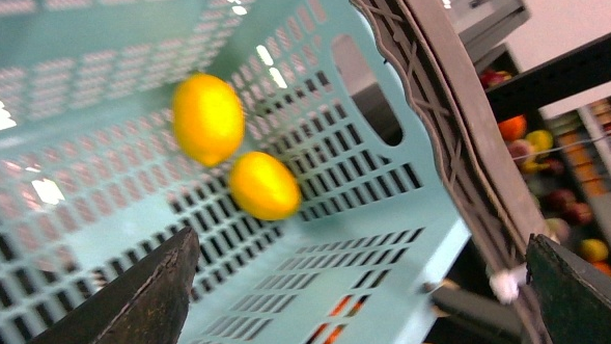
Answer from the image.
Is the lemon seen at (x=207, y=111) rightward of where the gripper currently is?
No.
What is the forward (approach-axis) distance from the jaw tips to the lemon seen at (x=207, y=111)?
Approximately 265 mm.
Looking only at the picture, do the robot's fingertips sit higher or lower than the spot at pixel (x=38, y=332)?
Higher.
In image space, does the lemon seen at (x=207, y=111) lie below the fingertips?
No.
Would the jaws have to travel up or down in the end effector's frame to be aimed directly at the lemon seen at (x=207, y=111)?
Down.
